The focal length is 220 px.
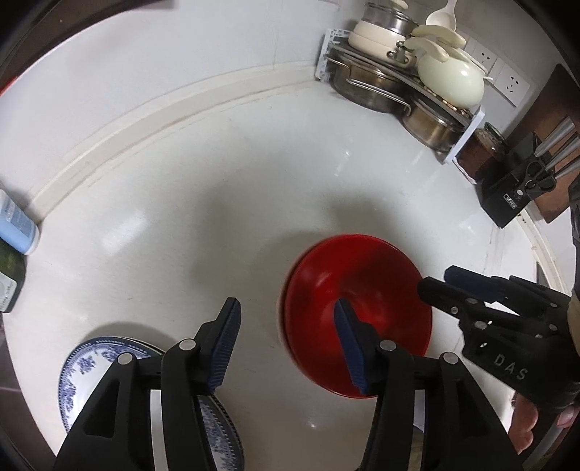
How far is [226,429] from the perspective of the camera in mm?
133

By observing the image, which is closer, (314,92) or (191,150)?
(191,150)

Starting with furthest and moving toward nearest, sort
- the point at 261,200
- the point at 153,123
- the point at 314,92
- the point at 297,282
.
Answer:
the point at 314,92, the point at 153,123, the point at 261,200, the point at 297,282

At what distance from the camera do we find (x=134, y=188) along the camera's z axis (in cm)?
25.1

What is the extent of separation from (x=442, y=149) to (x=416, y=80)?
171 millimetres

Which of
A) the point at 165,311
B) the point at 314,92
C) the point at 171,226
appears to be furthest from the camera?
the point at 314,92

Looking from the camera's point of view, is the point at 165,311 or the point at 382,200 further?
the point at 382,200

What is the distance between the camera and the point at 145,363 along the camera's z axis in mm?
66

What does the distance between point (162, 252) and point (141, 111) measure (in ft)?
0.844

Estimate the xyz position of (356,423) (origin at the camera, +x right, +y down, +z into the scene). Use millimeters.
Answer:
(70, 180, 165)

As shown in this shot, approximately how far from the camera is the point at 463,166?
0.387m

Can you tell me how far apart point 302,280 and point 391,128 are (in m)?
0.442

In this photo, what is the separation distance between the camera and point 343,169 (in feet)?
1.023

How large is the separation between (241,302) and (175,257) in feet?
0.288

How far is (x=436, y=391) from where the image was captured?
5.3cm

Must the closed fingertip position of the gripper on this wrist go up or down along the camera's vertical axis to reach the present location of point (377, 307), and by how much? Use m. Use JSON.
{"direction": "down", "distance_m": 0.020}

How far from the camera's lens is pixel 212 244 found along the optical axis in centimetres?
23.2

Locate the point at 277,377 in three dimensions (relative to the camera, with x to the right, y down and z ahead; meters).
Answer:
(-0.009, 0.122, 0.181)

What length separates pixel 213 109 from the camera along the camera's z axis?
349 millimetres

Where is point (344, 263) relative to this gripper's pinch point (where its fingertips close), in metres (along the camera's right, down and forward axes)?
(0.047, -0.020, 0.048)

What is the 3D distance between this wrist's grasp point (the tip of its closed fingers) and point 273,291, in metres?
0.090

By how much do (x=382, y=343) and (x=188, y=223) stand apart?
0.233 m

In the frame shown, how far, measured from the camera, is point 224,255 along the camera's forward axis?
22.8 centimetres

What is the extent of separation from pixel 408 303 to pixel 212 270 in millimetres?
188

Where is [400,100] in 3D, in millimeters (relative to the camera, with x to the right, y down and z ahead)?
(249, -321, 366)

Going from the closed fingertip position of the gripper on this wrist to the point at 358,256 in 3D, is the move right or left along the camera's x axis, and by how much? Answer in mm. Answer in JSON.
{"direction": "right", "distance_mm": 58}

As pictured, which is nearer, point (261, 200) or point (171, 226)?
point (171, 226)
